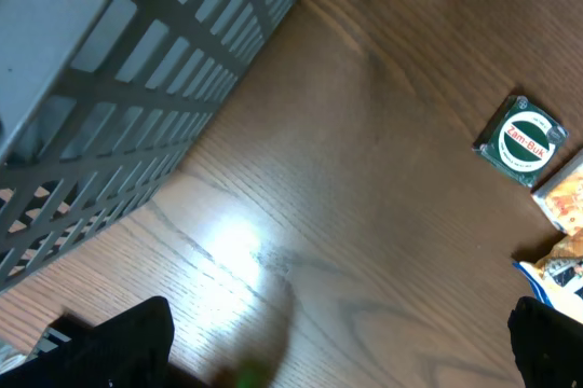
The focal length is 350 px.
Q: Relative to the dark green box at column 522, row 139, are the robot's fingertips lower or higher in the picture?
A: lower
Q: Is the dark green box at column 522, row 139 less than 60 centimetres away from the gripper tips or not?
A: yes
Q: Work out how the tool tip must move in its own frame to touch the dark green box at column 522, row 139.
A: 17.2 centimetres right, 2.5 centimetres down, 24.6 centimetres forward
